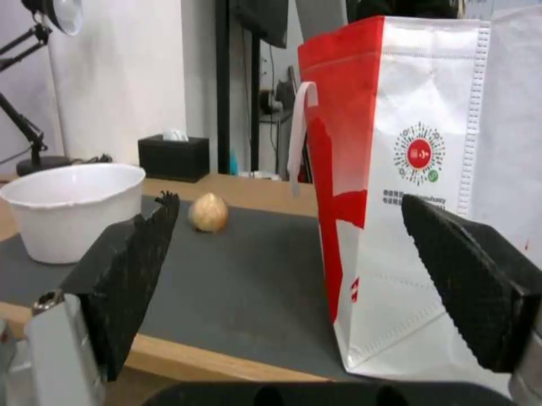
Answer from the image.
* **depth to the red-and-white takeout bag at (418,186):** 266 mm
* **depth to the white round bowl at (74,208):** 442 mm
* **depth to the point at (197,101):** 1040 mm
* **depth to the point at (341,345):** 323 mm
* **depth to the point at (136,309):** 95 mm
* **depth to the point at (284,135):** 2417 mm
